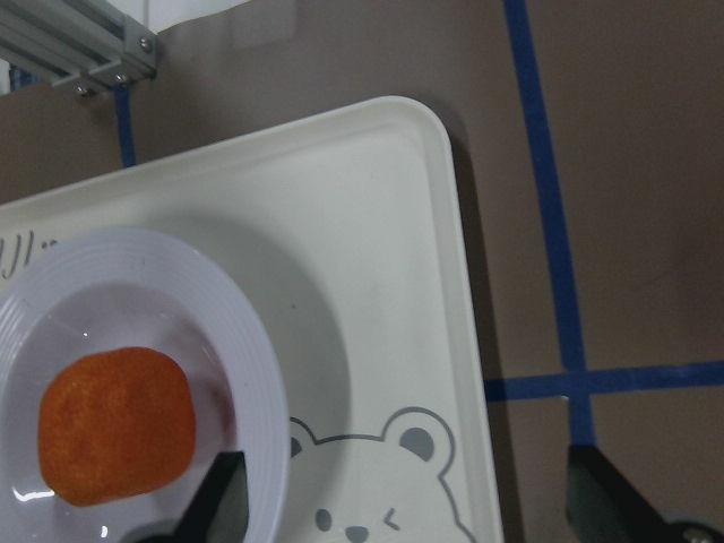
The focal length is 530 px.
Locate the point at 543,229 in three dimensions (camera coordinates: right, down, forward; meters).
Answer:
(0.081, -0.020, 0.237)

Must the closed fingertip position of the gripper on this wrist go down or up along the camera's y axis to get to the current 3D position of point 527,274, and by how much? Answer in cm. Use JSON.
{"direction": "up", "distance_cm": 5.7}

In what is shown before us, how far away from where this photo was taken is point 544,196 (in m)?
0.238

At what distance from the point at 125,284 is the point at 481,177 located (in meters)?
0.198

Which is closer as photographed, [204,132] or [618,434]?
[618,434]

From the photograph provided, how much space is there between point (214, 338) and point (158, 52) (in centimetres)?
18.6

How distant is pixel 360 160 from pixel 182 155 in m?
0.107

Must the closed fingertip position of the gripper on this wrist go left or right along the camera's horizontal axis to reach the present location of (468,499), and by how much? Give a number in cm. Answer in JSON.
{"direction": "right", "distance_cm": 3.5}

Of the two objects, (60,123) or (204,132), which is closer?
(204,132)

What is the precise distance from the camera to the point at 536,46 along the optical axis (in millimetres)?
245

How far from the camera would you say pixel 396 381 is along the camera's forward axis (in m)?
0.252

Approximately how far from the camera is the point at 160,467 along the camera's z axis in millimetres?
249

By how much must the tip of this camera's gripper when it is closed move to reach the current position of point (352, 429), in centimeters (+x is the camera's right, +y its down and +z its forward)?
(-1.8, 1.9, 9.7)

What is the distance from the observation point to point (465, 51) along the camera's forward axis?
0.844 feet

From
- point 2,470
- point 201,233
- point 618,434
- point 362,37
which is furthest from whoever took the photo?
point 2,470

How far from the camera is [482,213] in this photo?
24.7 cm

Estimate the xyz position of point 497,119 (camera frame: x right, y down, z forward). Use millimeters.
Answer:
(63, -73, 249)

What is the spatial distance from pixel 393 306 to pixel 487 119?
100mm

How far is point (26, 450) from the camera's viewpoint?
321 mm

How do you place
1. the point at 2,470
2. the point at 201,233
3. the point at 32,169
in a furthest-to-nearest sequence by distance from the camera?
the point at 32,169
the point at 2,470
the point at 201,233

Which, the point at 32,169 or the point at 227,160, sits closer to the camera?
the point at 227,160

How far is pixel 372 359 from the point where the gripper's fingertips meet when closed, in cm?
9.8

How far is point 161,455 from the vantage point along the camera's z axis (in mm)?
248

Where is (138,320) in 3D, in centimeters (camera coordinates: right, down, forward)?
(-13.1, 2.8, 30.5)

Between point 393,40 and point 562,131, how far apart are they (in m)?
0.099

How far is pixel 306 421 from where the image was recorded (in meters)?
0.266

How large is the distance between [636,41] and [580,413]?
0.165m
